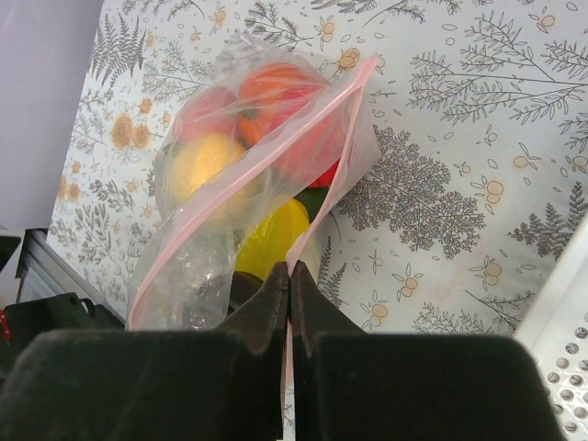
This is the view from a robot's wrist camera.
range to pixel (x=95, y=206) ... 20.2 in.
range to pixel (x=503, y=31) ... 10.2 in.
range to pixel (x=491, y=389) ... 1.2 in.
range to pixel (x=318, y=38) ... 13.1 in.
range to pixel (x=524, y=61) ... 9.9 in.
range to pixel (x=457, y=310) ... 10.8 in.
